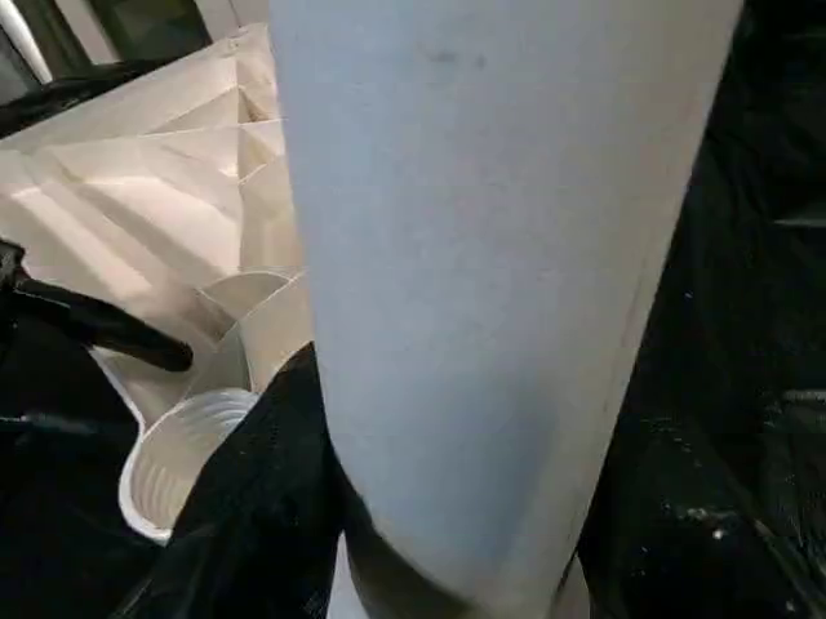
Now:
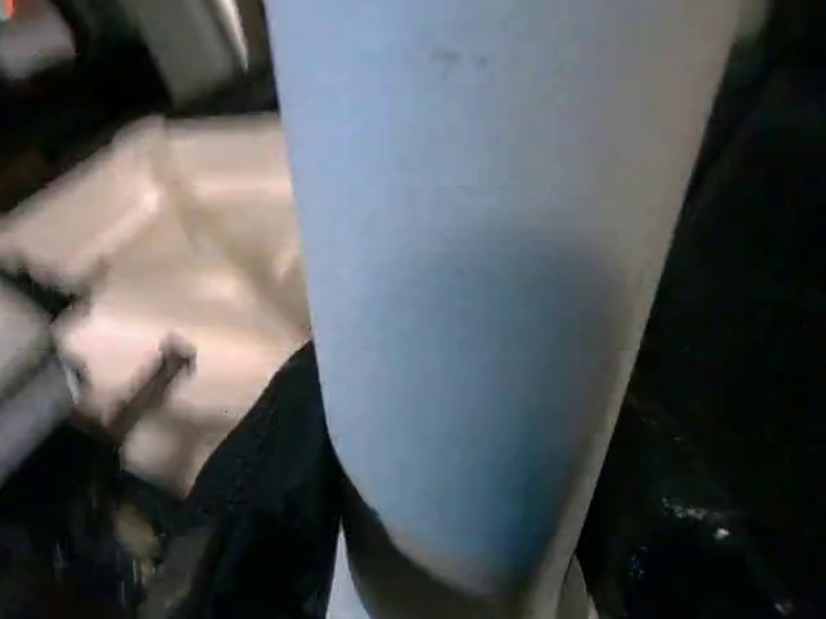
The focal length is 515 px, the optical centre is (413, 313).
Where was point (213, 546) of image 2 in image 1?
on the gripper
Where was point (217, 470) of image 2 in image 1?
on the gripper
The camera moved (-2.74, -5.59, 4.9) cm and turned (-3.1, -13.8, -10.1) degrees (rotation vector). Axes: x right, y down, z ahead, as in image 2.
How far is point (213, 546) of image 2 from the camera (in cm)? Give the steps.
In image 1: it moves with the camera, so can't triangulate
Depth ≈ 5.6 cm
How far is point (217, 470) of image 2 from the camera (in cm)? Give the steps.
In image 1: it moves with the camera, so can't triangulate
Depth ≈ 6.5 cm
